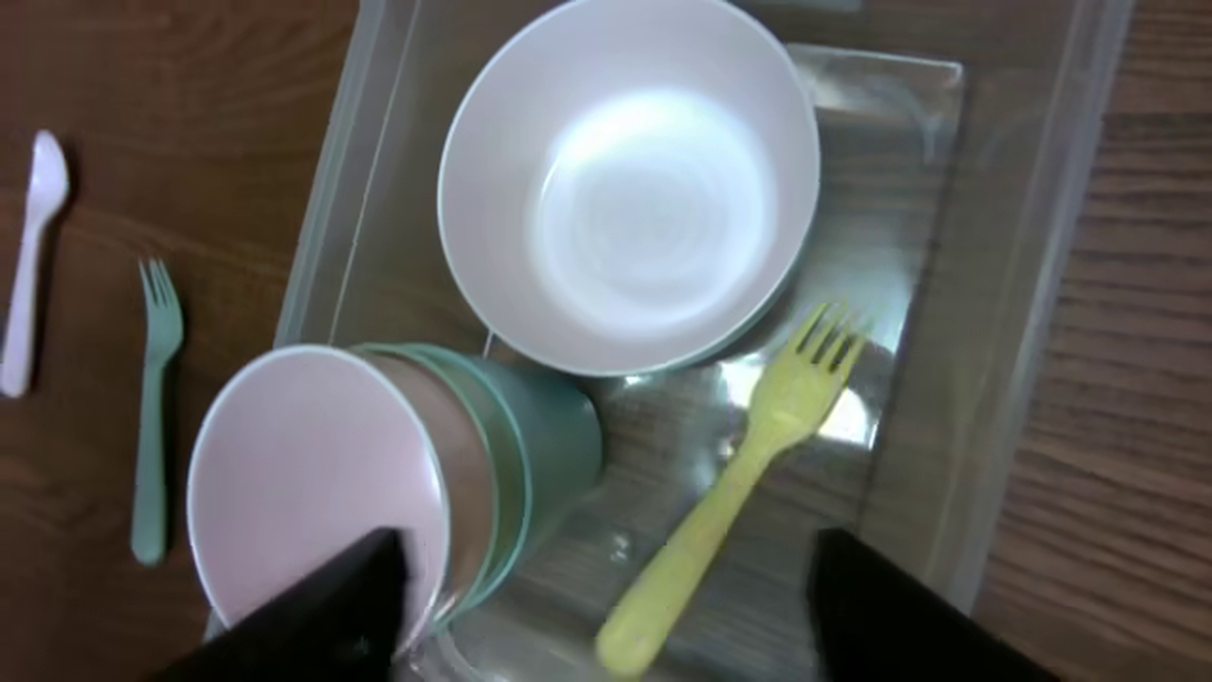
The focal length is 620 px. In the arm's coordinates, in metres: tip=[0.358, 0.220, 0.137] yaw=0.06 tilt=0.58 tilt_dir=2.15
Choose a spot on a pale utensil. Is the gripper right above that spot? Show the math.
Pale utensil: at (802, 381)
Spot straight below the gripper: (720, 456)
Offset right in the image ≈ 0.030 m
Offset up in the image ≈ 0.028 m
Image right, in the arm's axes = (cos(yaw), sin(yaw)) = (cos(0.06), sin(0.06)) = (0.998, 0.060)
Image up, in the arm's axes = (-sin(yaw), cos(yaw)) = (-0.060, 0.998)
Move = offset right × image right + offset up × image up = 0.030 × (0.998, 0.060) + 0.028 × (-0.060, 0.998) = (0.028, 0.030) m
Goal = tip + move = (0.358, 0.220) + (0.028, 0.030) = (0.386, 0.250) m
Distance to move = √(0.028² + 0.030²) = 0.041 m
Lined up (within 0.02 m)? 0.041 ≥ 0.02, so no
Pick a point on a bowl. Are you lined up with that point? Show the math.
Bowl: at (553, 216)
Spot straight below the gripper: (720, 456)
Offset right in the image ≈ -0.049 m
Offset up in the image ≈ 0.083 m
Image right, in the arm's axes = (cos(yaw), sin(yaw)) = (cos(0.06), sin(0.06)) = (0.998, 0.060)
Image up, in the arm's axes = (-sin(yaw), cos(yaw)) = (-0.060, 0.998)
Move = offset right × image right + offset up × image up = -0.049 × (0.998, 0.060) + 0.083 × (-0.060, 0.998) = (-0.054, 0.080) m
Goal = tip + move = (0.358, 0.220) + (-0.054, 0.080) = (0.304, 0.300) m
Distance to move = √((-0.054)² + 0.080²) = 0.097 m
Lined up (within 0.02 m)? 0.097 ≥ 0.02, so no
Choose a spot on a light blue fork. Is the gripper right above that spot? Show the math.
Light blue fork: at (165, 324)
Spot straight below the gripper: (720, 456)
Offset right in the image ≈ -0.294 m
Offset up in the image ≈ 0.056 m
Image right, in the arm's axes = (cos(yaw), sin(yaw)) = (cos(0.06), sin(0.06)) = (0.998, 0.060)
Image up, in the arm's axes = (-sin(yaw), cos(yaw)) = (-0.060, 0.998)
Move = offset right × image right + offset up × image up = -0.294 × (0.998, 0.060) + 0.056 × (-0.060, 0.998) = (-0.297, 0.038) m
Goal = tip + move = (0.358, 0.220) + (-0.297, 0.038) = (0.061, 0.258) m
Distance to move = √((-0.297)² + 0.038²) = 0.299 m
Lined up (within 0.02 m)? 0.299 ≥ 0.02, so no
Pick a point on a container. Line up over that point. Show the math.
Container: at (961, 84)
Spot straight below the gripper: (720, 456)
Offset right in the image ≈ 0.085 m
Offset up in the image ≈ 0.134 m
Image right, in the arm's axes = (cos(yaw), sin(yaw)) = (cos(0.06), sin(0.06)) = (0.998, 0.060)
Image up, in the arm's axes = (-sin(yaw), cos(yaw)) = (-0.060, 0.998)
Move = offset right × image right + offset up × image up = 0.085 × (0.998, 0.060) + 0.134 × (-0.060, 0.998) = (0.077, 0.139) m
Goal = tip + move = (0.358, 0.220) + (0.077, 0.139) = (0.435, 0.359) m
Distance to move = √(0.077² + 0.139²) = 0.159 m
Lined up already (within 0.02 m)? 0.159 ≥ 0.02, so no
